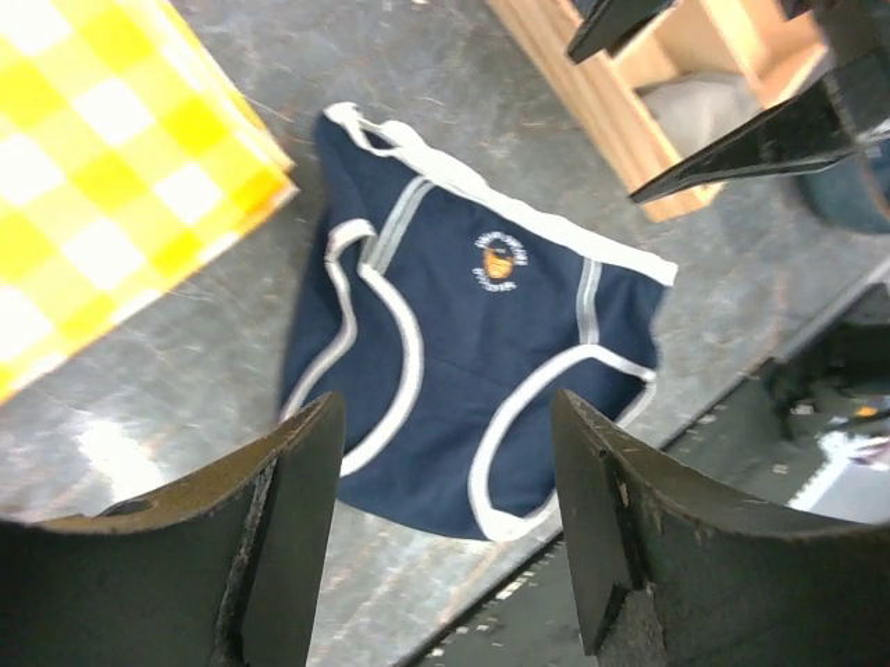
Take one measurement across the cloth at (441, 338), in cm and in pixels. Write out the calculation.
Actual span ≈ 21.5 cm
Edge pixels: (354, 507), (514, 200)
Apparent span = √((514 − 354)² + (507 − 200)²) = 346 px
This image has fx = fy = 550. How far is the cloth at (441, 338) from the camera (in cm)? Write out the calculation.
Depth = focal length × actual span / apparent span = 550 × 21.5 / 346 = 34.2 cm
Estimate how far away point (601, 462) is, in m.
0.098
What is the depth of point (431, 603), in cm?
32.5
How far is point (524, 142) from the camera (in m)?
0.372
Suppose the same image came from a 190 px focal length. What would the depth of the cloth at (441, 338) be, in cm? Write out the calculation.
Depth = focal length × actual span / apparent span = 190 × 21.5 / 346 = 11.8 cm
